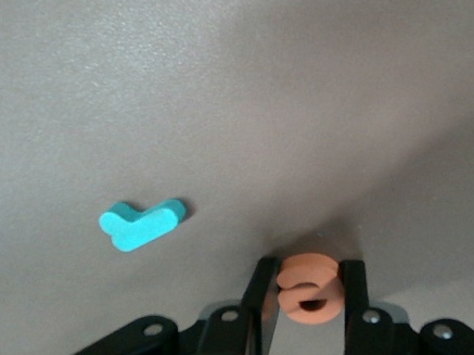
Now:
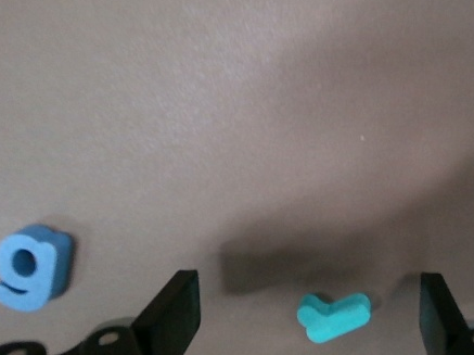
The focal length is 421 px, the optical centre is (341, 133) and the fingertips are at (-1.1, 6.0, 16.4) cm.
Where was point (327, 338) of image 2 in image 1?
[134, 246]
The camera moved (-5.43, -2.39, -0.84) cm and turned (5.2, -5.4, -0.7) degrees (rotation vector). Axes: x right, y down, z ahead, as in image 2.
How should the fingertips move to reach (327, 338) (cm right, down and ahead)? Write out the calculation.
Match in image 1: (134, 246)
Lens distortion: small
Corrected for the turn = (134, 246) rotated by (-5.2, 5.4, 0.7) degrees = (175, 280)
Shift in x = 175 - 327 = -152 px
Pixels from centre = 175 - 341 = -166 px
Depth = (focal length * move right - pixels from centre * move ahead) / shift = (421 * (-5.43) - (-166) * (-0.84)) / (-152) = (-2286.03 - 139.44) / (-152) = -2425.47 / (-152) = 16.0 cm
Right of the camera = (x - centre x) * depth / focal length = (327 - 341) * 16.0 / 421 = -0.5 cm
Down from the camera = (y - centre y) * depth / focal length = (338 - 133) * 16.0 / 421 = 7.8 cm
Offset = (right, down, depth) - fingertips = (-0.5, 7.8, 16.0) - (-1.1, 6.0, 16.4) = (0.6, 1.8, -0.4) cm
If I closed now, would that point be between the fingertips? no
